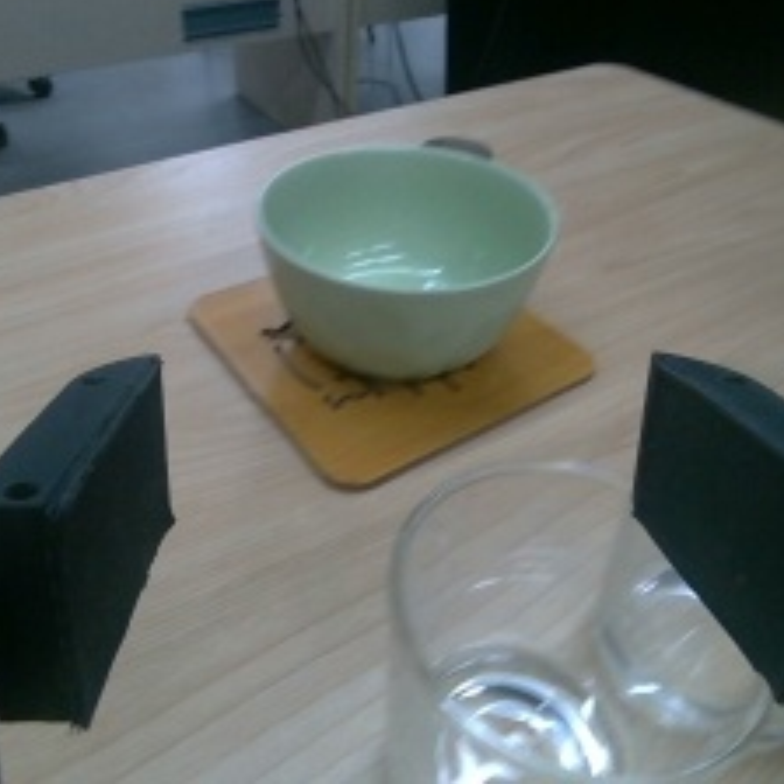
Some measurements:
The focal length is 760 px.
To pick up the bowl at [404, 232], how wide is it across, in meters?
Around 0.102 meters
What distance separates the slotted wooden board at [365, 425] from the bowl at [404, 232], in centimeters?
Around 10.9 centimeters
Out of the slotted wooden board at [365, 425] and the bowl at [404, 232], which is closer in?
The slotted wooden board
